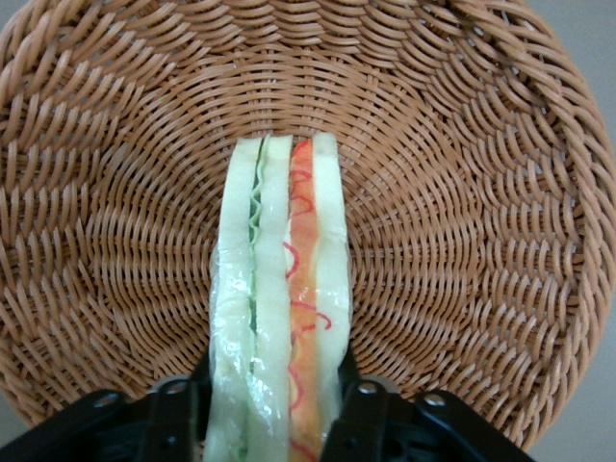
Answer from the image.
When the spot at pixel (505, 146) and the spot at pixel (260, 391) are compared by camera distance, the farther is the spot at pixel (505, 146).
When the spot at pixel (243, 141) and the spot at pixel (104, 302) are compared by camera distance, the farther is the spot at pixel (104, 302).
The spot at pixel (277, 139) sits 0.168 m from the camera.
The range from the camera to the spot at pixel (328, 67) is 0.179 m.
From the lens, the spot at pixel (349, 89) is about 0.183 m away.
